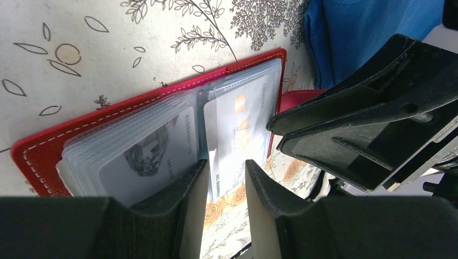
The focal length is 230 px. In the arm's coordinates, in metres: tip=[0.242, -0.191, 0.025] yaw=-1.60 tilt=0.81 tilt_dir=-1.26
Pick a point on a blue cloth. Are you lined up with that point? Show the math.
Blue cloth: at (350, 26)
Where the gripper would land, going straight down: (217, 154)
Error right in the image ~ 0.107 m
Error up in the image ~ 0.068 m
Image right, in the arm's axes = (cos(yaw), sin(yaw)) = (cos(-1.60), sin(-1.60)) = (-0.029, -1.000)
Image up, in the arm's axes = (-sin(yaw), cos(yaw)) = (1.000, -0.029)
Move = error right * image right + error up * image up = 0.107 * (-0.029, -1.000) + 0.068 * (1.000, -0.029) = (0.065, -0.109) m
New position = tip + move = (0.242, -0.191) + (0.065, -0.109) = (0.307, -0.300) m
Distance to move = sqrt(0.065**2 + (-0.109)**2) = 0.127 m
Lined up (within 0.02 m)? 0.127 >= 0.02, so no
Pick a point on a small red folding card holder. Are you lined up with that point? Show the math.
Small red folding card holder: at (37, 150)
Where the gripper would land, going straight down: (217, 154)
Error right in the image ~ -0.081 m
Error up in the image ~ 0.047 m
Image right, in the arm's axes = (cos(yaw), sin(yaw)) = (cos(-1.60), sin(-1.60)) = (-0.029, -1.000)
Image up, in the arm's axes = (-sin(yaw), cos(yaw)) = (1.000, -0.029)
Move = error right * image right + error up * image up = -0.081 * (-0.029, -1.000) + 0.047 * (1.000, -0.029) = (0.049, 0.080) m
New position = tip + move = (0.242, -0.191) + (0.049, 0.080) = (0.291, -0.111) m
Distance to move = sqrt(0.049**2 + 0.080**2) = 0.094 m
Lined up (within 0.02 m)? 0.094 >= 0.02, so no
